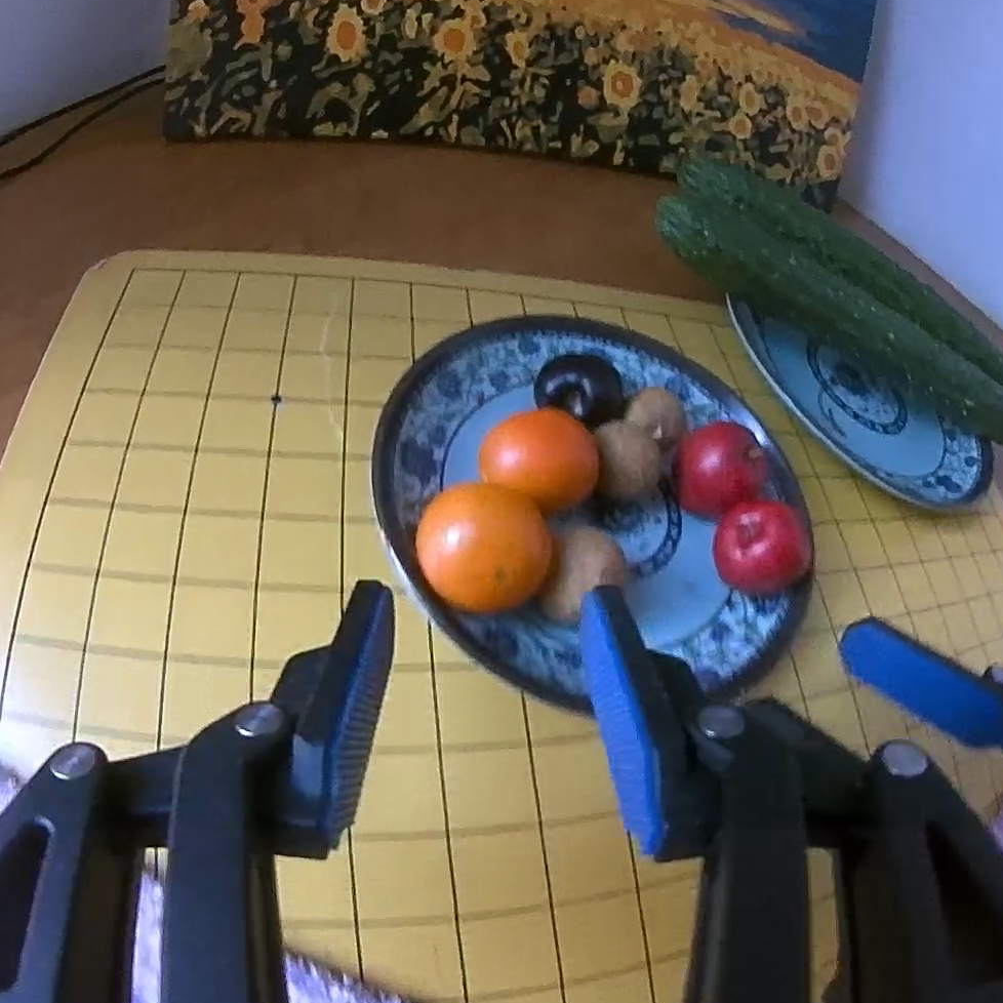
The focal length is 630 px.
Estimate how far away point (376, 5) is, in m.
0.289
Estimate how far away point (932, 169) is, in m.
0.417
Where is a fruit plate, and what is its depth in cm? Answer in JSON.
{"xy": [437, 416], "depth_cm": 20.2}
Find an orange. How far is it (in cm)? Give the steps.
Pixel: (483, 536)
Edge pixels: (416, 548), (553, 548)
Apparent span = 553 - 416 = 137 px
Physical span ~ 3.4 cm
Depth = focal length * physical span / apparent span = 630 * 3.4 / 137 = 15.6 cm
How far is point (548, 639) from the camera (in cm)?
16.5
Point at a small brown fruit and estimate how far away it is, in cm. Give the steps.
Pixel: (591, 560)
Edge pixels: (538, 600), (614, 541)
Apparent span = sqrt((614 - 538)**2 + (600 - 541)**2) = 96 px
Physical span ~ 2.5 cm
Depth = focal length * physical span / apparent span = 630 * 2.5 / 96 = 16.4 cm
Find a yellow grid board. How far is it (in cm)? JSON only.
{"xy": [175, 532], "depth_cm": 16.4}
